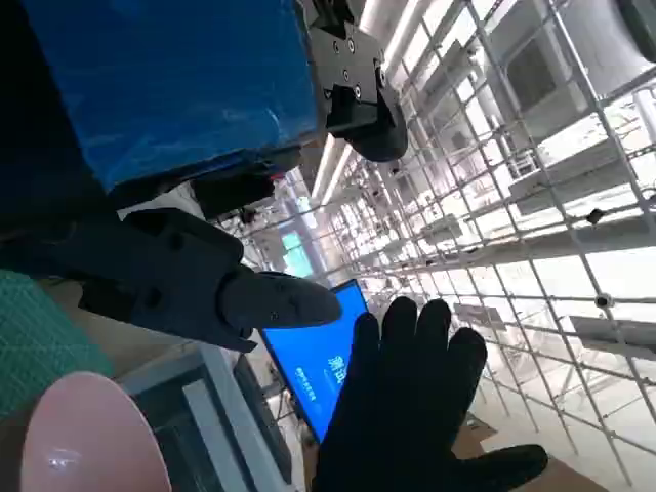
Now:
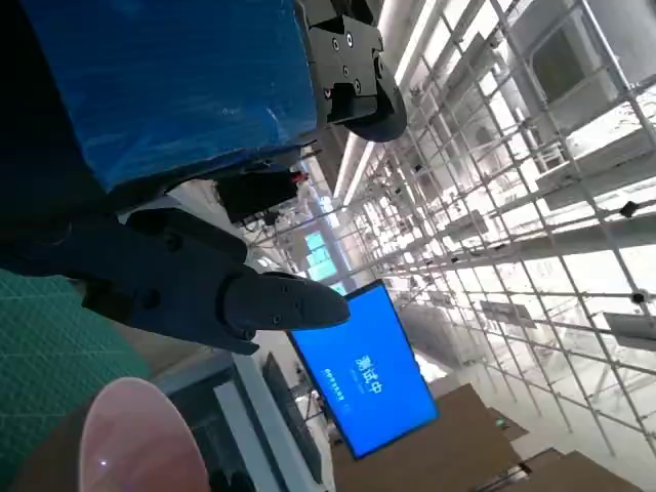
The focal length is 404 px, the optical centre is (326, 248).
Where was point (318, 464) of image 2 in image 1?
[288, 465]
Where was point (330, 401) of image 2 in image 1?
[302, 401]
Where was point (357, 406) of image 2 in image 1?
[329, 405]
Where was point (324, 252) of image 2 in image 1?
[300, 252]
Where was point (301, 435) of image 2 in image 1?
[272, 435]
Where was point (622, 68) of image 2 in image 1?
[591, 80]
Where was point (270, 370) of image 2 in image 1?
[241, 370]
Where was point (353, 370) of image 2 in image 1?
[325, 370]
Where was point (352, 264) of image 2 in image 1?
[328, 265]
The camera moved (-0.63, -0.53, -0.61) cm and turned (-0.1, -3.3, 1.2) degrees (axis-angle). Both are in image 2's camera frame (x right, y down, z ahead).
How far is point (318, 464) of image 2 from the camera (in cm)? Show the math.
Match in image 1: (288, 465)
Lens distortion: small
Without the rotation = (288, 465) rotated by (0.1, 3.3, -1.2) degrees = (316, 464)
Shift in x = 316 − 318 = -2 px, too small to triangulate
Depth ≈ 120.3 cm
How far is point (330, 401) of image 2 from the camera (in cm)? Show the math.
Match in image 1: (302, 401)
Lens distortion: small
Without the rotation = (302, 401) rotated by (0.1, 3.3, -1.2) degrees = (328, 400)
Shift in x = 328 − 330 = -2 px, too small to triangulate
Depth ≈ 120.0 cm
